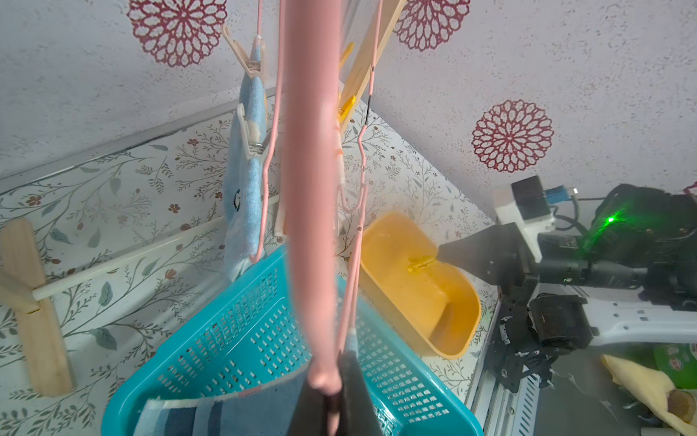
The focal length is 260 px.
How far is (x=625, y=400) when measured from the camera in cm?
59.8

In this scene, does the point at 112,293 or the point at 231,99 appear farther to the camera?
the point at 231,99

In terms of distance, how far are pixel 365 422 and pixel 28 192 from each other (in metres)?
0.555

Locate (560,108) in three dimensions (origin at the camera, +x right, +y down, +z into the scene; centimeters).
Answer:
(46.5, -22.6, 59.3)

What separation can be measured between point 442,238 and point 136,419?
592mm

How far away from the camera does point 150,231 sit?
394mm

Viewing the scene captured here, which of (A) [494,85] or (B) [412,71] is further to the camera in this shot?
(B) [412,71]

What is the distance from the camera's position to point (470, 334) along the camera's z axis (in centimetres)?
45.0

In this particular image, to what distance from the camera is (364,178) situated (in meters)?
0.593

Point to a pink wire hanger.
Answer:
(307, 187)

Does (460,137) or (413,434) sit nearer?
(413,434)

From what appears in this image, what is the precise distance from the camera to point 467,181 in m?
0.793

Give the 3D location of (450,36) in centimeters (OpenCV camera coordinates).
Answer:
(24.8, -41.3, 64.6)

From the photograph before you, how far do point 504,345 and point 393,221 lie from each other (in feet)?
1.035

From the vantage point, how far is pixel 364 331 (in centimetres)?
36.6

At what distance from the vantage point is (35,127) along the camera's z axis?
0.362 meters

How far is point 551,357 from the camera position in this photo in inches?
19.12

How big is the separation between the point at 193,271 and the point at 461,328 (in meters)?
0.458
